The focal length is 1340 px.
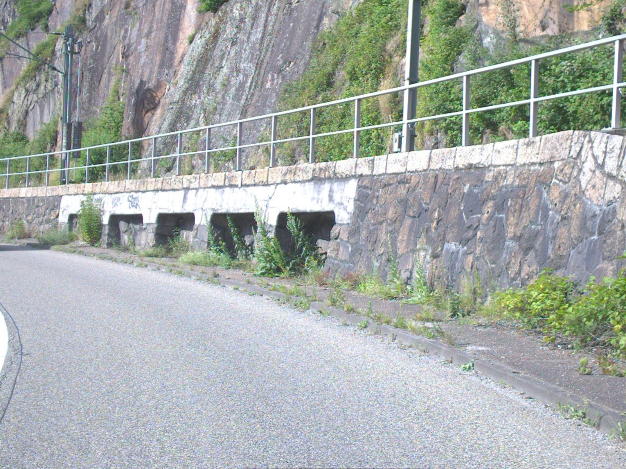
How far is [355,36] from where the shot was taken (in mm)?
42444

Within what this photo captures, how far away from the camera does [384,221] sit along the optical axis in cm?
2109

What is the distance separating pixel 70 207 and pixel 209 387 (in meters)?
30.2

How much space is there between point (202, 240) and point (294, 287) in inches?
454

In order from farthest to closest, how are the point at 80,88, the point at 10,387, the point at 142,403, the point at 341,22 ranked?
the point at 80,88 → the point at 341,22 → the point at 10,387 → the point at 142,403

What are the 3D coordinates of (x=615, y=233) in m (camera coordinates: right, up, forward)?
(3.08, 0.01, 13.65)

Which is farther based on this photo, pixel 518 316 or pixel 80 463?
pixel 518 316

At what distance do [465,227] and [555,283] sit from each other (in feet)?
13.0

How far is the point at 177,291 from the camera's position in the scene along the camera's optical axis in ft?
75.2

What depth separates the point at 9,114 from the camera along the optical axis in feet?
246

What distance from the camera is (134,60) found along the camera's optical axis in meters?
62.9

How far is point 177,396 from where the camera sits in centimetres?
1106

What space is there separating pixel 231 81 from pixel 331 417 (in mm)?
42826

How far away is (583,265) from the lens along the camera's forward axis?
1417 cm

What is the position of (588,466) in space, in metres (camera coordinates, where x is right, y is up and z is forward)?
(1.66, -1.38, 8.05)

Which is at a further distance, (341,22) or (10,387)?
(341,22)

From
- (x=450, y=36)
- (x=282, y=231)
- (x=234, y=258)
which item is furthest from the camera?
(x=450, y=36)

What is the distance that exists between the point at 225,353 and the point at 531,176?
4.86 m

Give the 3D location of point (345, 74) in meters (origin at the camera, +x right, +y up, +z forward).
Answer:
(1.03, 5.00, 42.12)

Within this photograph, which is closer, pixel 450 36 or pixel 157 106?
pixel 450 36

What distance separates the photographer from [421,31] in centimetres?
3320

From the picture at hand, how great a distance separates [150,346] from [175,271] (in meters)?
13.1

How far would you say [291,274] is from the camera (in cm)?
2473
